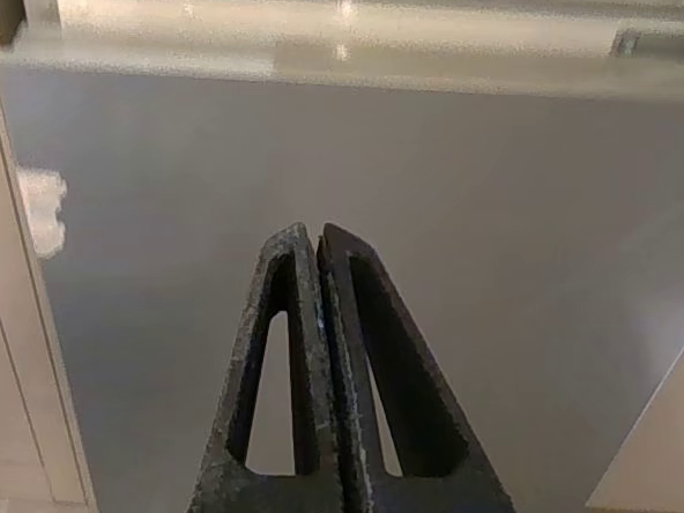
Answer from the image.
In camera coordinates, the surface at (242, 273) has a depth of 602 millimetres.
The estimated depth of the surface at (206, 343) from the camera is 660 millimetres.
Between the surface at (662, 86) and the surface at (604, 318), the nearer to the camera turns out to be the surface at (662, 86).
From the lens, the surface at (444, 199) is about 561 millimetres away.
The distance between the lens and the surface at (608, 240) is 593 millimetres.
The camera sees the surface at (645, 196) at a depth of 567 millimetres.
